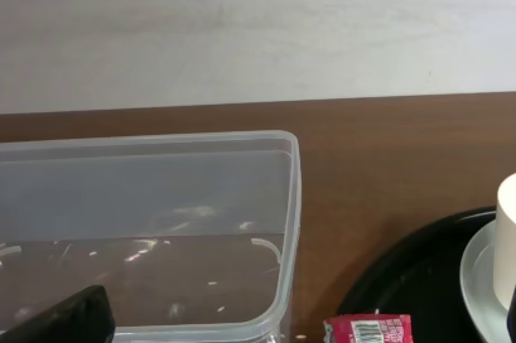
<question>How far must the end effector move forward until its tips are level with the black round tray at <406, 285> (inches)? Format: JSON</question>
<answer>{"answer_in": 6.6}</answer>
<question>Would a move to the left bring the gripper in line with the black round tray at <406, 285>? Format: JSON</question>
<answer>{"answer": false}</answer>
